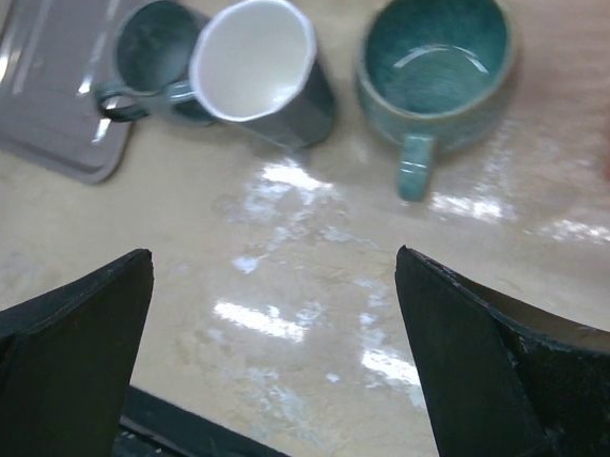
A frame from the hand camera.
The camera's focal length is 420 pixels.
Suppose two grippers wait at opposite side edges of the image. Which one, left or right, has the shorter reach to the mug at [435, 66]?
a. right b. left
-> a
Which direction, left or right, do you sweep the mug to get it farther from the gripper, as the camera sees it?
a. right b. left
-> a
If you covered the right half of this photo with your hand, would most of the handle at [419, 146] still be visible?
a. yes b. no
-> b
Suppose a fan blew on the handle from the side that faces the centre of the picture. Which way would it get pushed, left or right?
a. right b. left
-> a
